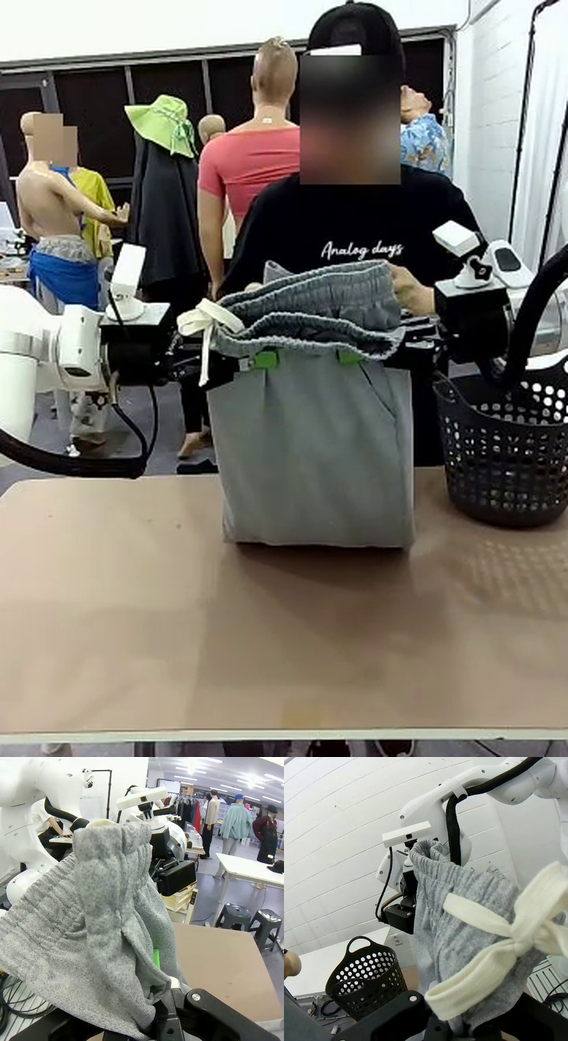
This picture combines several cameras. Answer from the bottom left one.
**Straight-line distance, the surface at 203,866 to the surface at 272,794?**
Approximately 3.45 m.

**which one closer to camera, the table near 222,964 or the surface at 272,794?**
The table near 222,964.

**What's the depth to the surface at 252,995?**
Approximately 0.55 m.

**Give the depth of the surface at 1,1029 relative to the camera.**
Approximately 0.47 m.

**How far is the surface at 275,829 from the table near 222,964?**
Approximately 3.62 m.

**For the surface at 203,866 and the surface at 251,1011, how much farther from the camera is the first?**
Approximately 4.07 m.

